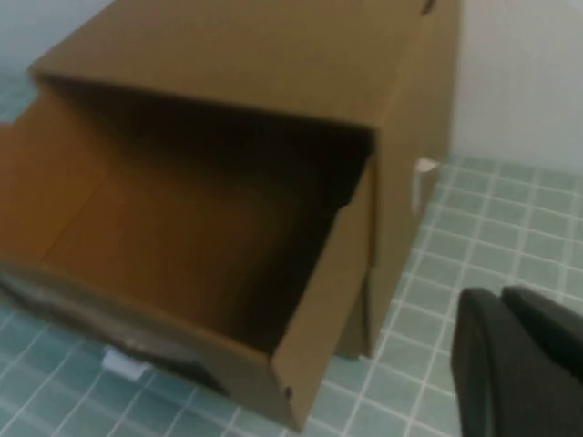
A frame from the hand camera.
How far into the scene is the surface at (556,64), counting from the camera in centimetres? Digits only.
=> 60.9
distance camera the surface at (361,388)
Answer in centimetres. Digits only.
=> 52.0
How far into the scene is the surface at (46,35), counting from the camera in centimetres? Digits only.
=> 90.1
